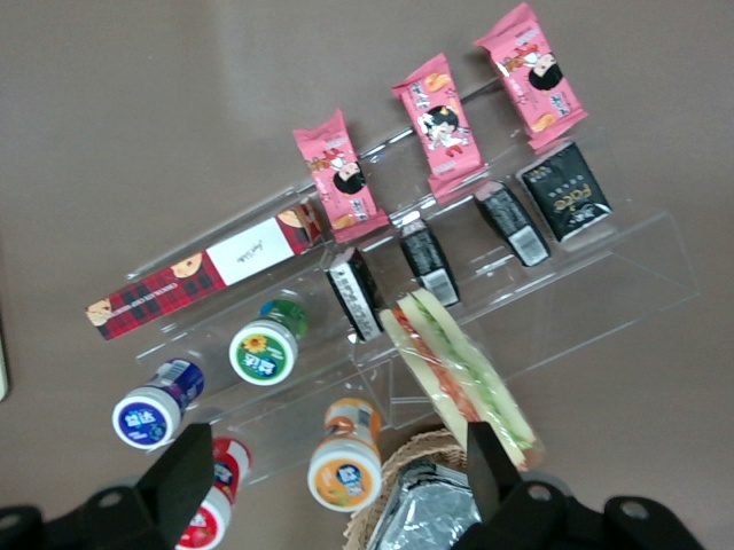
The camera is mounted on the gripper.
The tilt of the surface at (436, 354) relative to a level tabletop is 42°.
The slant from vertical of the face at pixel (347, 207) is 87°.
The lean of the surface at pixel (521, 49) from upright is 87°.
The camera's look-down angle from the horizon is 76°.
